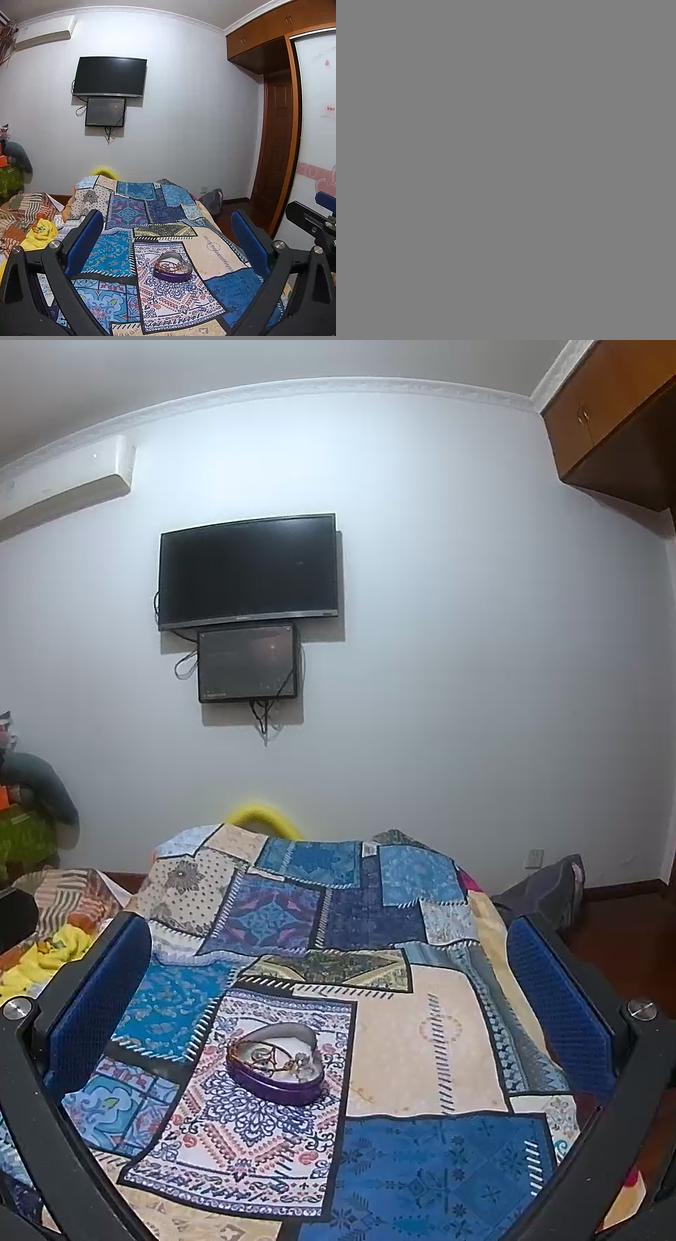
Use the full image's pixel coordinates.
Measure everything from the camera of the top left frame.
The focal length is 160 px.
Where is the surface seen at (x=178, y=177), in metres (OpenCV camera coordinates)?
(0.129, 0.108, 1.871)

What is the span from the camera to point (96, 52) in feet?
4.094

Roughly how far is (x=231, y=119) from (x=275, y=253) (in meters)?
2.106

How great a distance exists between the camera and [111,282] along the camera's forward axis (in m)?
0.299

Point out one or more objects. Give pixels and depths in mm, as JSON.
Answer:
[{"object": "patchwork bed cover", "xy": [216, 253], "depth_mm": 464}, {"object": "purple heart-shaped tin", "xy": [171, 271], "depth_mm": 341}]

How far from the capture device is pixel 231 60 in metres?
1.653

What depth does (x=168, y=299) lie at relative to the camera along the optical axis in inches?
10.76

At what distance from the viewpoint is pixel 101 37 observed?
120.5 cm

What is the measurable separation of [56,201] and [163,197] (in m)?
0.780

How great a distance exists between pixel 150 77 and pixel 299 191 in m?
1.779

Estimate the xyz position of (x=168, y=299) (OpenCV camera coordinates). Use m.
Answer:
(0.001, 0.303, 0.273)

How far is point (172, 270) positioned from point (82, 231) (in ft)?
1.137

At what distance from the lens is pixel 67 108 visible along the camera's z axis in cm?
132.1

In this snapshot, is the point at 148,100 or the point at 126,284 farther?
the point at 148,100

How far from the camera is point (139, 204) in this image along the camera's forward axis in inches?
34.11

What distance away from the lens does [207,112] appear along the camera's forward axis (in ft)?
5.830

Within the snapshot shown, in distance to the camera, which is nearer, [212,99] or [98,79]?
[98,79]

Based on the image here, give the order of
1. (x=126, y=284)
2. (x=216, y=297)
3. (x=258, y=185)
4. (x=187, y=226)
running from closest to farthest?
1. (x=216, y=297)
2. (x=126, y=284)
3. (x=187, y=226)
4. (x=258, y=185)
